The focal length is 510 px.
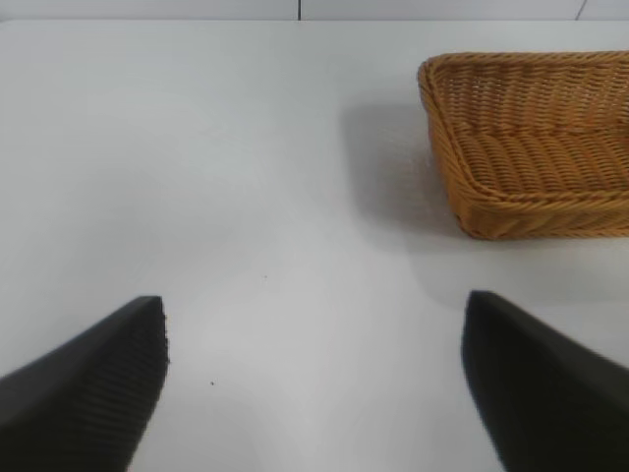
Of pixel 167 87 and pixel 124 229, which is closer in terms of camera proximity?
pixel 124 229

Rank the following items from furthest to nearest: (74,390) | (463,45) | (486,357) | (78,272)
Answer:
1. (463,45)
2. (78,272)
3. (486,357)
4. (74,390)

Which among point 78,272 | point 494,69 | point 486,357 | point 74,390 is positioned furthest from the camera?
point 494,69

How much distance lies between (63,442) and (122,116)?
0.511 metres

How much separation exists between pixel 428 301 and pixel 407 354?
0.051 metres

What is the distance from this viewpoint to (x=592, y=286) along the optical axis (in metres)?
0.420

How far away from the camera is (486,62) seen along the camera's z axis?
1.599 feet

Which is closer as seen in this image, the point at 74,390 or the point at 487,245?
the point at 74,390

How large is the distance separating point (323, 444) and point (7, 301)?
0.855 feet

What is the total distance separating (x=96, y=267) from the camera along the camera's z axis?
0.412 metres

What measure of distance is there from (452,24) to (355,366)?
1.695ft

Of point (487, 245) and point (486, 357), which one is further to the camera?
point (487, 245)

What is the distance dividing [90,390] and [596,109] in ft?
1.856

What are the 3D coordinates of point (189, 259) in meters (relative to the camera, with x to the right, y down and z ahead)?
(-0.109, 0.030, 0.422)

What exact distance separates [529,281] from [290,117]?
0.955 feet

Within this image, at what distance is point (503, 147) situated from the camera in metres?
0.518

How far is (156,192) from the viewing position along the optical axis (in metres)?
0.470

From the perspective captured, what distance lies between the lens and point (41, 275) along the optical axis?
40.5 centimetres

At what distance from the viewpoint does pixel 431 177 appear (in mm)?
500

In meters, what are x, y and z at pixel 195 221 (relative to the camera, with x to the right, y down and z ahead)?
(-0.111, -0.001, 0.449)

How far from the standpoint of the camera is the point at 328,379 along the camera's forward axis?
1.168ft

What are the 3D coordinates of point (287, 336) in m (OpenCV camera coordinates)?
(-0.025, 0.084, 0.376)

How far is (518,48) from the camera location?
66.0cm
